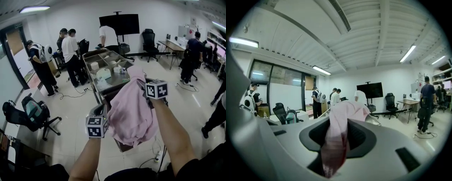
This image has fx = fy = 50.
Input: Estimate the true distance between point (369, 45) and point (346, 76).
Output: I'd say 2.16 meters.
Input: how far away is point (316, 68) from the camera in this shot
Output: The camera is 2.20 meters from point (316, 68).
Input: I wonder if point (300, 101) is further away from the camera than point (346, 76). Reply YES or NO.
Output: NO
Input: the camera and point (384, 85) less than 1 meter apart? Reply YES or NO.
Output: NO
Input: dist point (314, 75) to point (353, 58)?
Output: Straight line: 2.66 meters.
Input: is point (353, 58) further away than 0.9 meters from cam
Reply YES or NO.
Output: YES
Input: Answer this for the image: point (369, 45) closer to the camera than point (314, 75)? Reply YES or NO.
Output: YES
